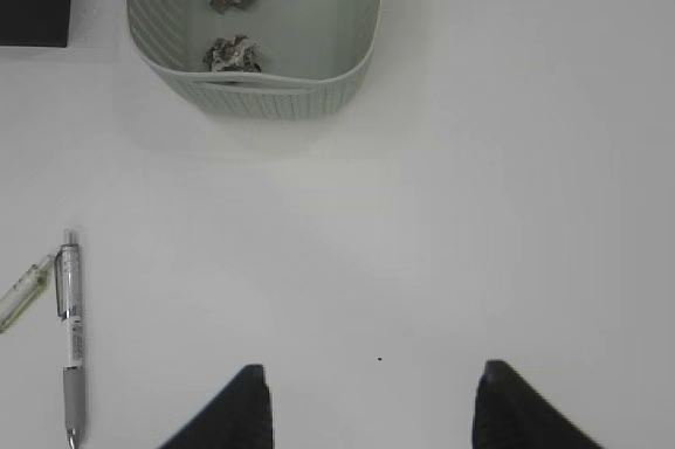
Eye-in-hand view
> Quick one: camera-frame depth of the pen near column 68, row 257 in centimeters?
around 40 cm
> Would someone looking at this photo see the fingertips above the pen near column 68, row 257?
no
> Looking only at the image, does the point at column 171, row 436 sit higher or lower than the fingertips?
lower
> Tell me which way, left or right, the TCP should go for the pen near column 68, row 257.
left
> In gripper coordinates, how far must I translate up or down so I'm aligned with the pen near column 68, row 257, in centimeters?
down 9 cm
